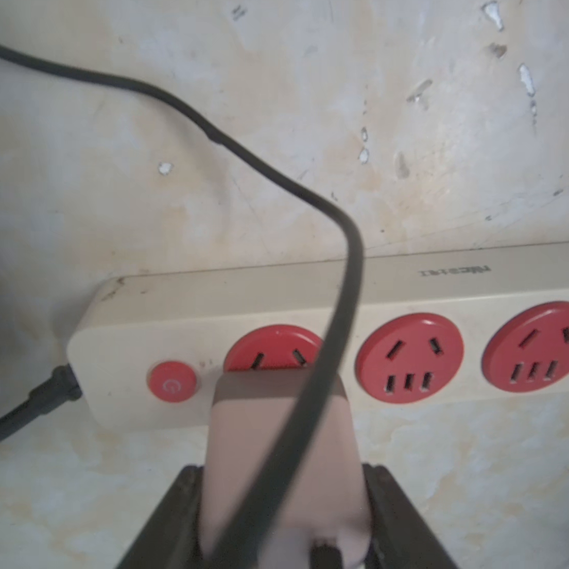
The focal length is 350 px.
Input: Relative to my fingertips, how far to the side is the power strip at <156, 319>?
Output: 3.4 centimeters to the left
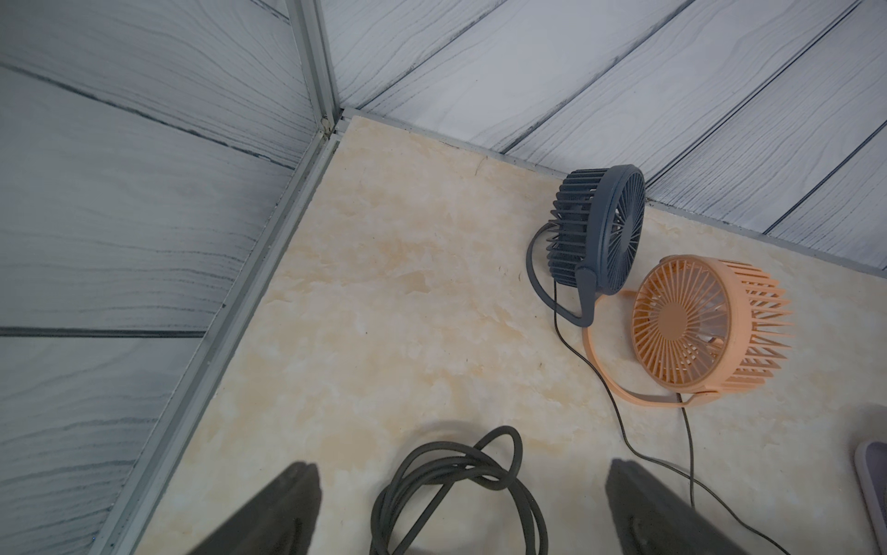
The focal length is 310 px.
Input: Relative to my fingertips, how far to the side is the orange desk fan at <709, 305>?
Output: 22.6 centimeters to the right
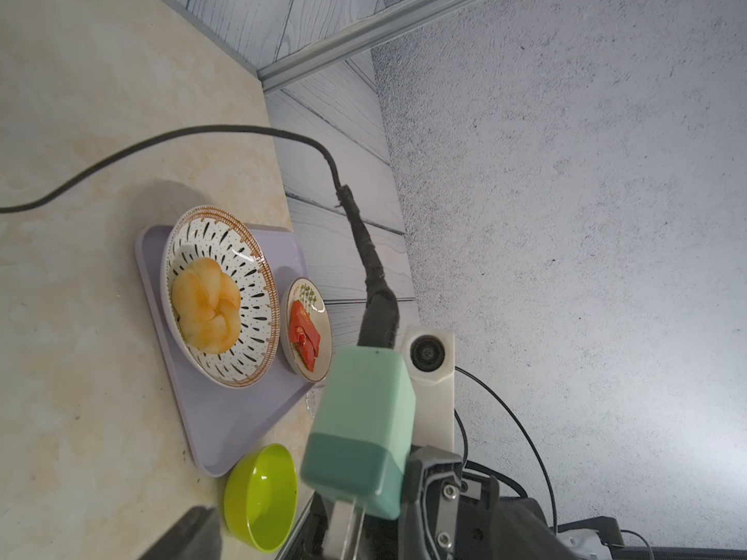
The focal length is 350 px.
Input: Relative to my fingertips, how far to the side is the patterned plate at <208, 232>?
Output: 16.7 centimeters to the left
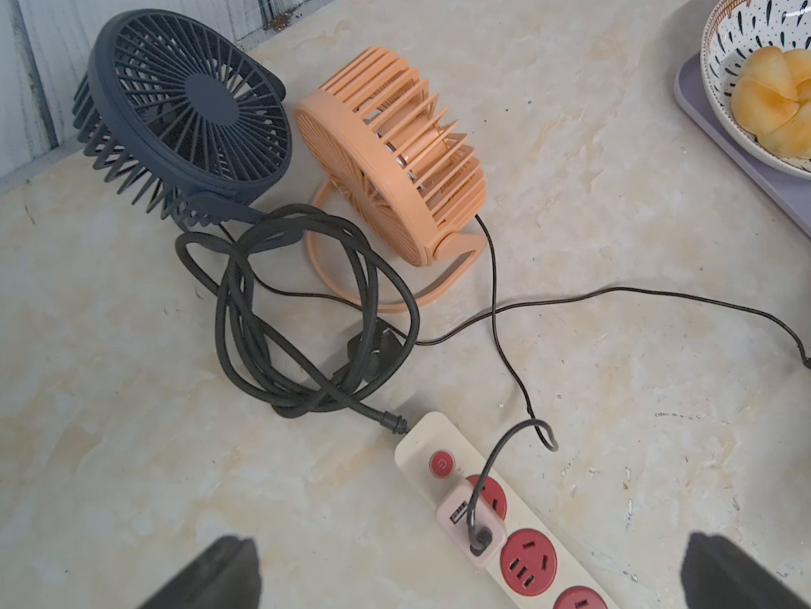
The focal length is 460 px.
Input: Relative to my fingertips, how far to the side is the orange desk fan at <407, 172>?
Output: 2.8 centimeters to the left
